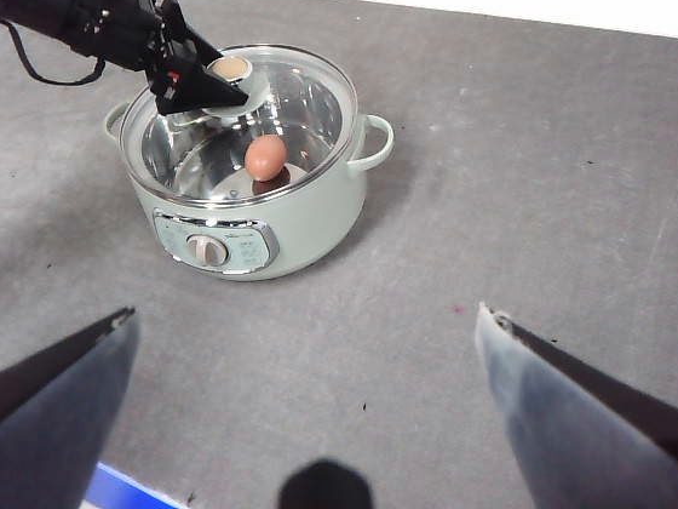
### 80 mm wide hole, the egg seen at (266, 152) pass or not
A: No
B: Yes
B: Yes

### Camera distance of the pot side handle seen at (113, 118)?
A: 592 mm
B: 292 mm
A: 592 mm

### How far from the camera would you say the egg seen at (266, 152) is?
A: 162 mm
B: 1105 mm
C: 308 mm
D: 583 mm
D: 583 mm

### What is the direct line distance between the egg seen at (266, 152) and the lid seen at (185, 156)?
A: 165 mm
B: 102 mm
B: 102 mm

